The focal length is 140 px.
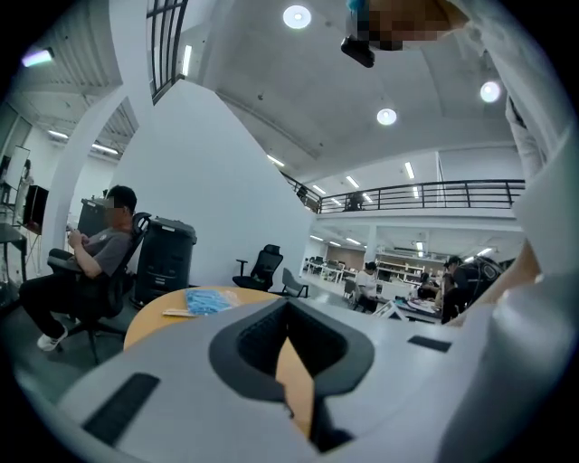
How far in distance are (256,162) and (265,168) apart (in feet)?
0.722

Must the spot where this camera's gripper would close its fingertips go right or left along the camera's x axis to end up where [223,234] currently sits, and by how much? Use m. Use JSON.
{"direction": "left", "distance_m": 1.078}

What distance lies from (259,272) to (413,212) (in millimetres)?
4037

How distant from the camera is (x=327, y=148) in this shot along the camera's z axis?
5.406m

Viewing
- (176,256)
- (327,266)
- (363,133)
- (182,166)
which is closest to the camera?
(176,256)

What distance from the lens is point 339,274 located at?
255.17 inches

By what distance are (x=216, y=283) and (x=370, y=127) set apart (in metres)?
6.302

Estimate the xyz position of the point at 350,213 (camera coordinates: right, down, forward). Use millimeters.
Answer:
(2001, -586, 4224)

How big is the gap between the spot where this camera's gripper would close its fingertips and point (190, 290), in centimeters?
69.5

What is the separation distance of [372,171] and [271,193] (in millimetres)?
5243

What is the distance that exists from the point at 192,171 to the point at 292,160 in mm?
6086

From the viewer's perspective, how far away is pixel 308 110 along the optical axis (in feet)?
12.630

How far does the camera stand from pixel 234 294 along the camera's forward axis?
760mm

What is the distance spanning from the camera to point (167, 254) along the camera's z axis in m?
1.095

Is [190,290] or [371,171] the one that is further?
[371,171]

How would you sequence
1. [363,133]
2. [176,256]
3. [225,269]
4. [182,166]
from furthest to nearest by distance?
[363,133] → [225,269] → [182,166] → [176,256]

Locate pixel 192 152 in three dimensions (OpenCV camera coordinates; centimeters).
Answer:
(-147.7, -121.1, 164.6)

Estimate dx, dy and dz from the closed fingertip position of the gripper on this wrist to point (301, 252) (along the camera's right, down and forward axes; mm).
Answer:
(299, 473, 3255)

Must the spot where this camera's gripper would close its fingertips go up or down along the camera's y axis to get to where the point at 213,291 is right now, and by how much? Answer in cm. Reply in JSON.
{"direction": "down", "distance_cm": 25.3}

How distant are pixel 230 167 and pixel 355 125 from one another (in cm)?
464.2

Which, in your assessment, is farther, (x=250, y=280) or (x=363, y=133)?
(x=363, y=133)

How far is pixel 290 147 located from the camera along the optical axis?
589.6 cm

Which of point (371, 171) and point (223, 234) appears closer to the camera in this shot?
point (223, 234)

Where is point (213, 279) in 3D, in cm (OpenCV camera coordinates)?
(-122.4, 78.4, 198.7)

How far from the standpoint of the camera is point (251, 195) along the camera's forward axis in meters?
2.359

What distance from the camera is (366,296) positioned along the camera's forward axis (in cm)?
193.8

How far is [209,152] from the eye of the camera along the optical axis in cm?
181.4
